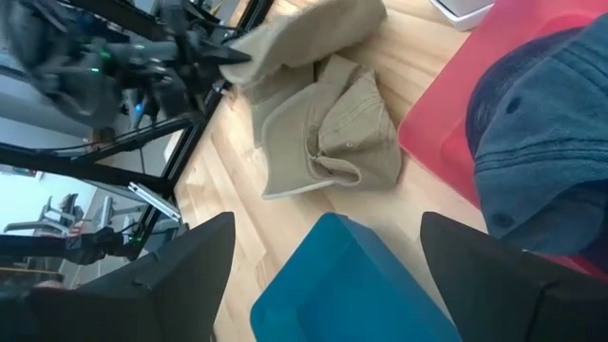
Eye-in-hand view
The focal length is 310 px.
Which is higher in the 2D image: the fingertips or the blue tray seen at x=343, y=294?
the fingertips

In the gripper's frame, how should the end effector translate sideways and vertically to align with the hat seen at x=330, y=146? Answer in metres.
right: 0.026m and down: 0.052m

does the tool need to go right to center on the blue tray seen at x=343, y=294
yep

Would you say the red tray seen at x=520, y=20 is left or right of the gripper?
right

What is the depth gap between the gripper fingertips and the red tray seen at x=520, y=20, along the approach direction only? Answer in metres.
0.201m

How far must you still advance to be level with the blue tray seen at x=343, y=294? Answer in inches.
7.8in

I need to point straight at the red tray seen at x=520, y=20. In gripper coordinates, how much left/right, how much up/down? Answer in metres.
right: 0.180m and up: 0.087m

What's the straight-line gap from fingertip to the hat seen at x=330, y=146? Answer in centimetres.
29.6cm

